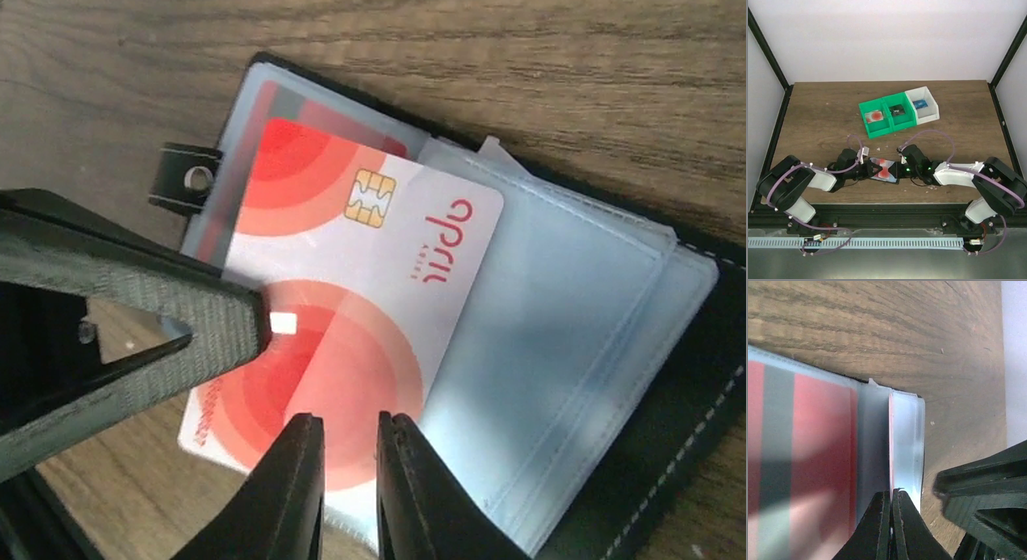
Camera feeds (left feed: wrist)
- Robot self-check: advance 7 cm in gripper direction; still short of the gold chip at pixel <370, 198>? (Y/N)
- N
